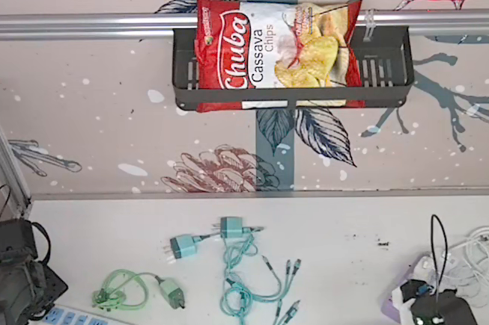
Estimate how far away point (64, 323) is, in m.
0.996
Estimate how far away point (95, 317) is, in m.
1.012
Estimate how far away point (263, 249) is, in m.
1.138
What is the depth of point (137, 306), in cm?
104.9
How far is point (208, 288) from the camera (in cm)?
105.6
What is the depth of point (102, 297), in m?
1.051
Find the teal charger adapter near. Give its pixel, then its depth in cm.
(182, 247), 111.8 cm
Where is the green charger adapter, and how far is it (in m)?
(174, 295), 1.025 m
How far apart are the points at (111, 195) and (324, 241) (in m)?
0.517
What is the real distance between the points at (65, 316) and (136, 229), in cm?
25.4
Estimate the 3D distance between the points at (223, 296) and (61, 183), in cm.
51.3
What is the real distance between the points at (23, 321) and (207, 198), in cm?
52.9
